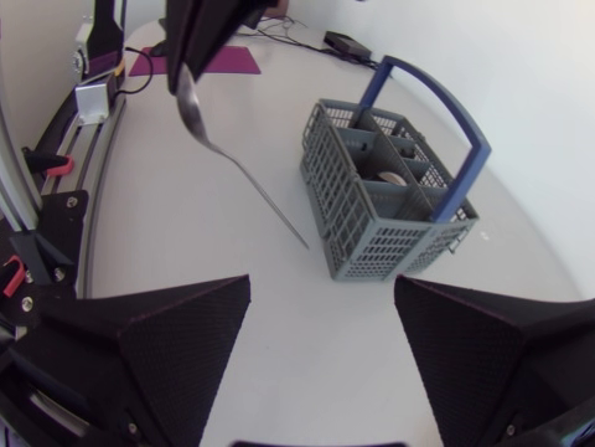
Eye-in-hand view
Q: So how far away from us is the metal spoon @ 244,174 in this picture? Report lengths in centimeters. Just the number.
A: 40.2
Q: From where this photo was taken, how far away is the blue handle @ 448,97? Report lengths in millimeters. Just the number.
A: 216
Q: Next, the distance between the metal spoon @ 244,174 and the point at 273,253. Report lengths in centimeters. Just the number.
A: 13.8
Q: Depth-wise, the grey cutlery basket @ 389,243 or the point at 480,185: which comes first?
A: grey cutlery basket @ 389,243
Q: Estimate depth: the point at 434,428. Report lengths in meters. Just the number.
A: 0.217
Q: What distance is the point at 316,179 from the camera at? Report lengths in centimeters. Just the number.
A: 35.7
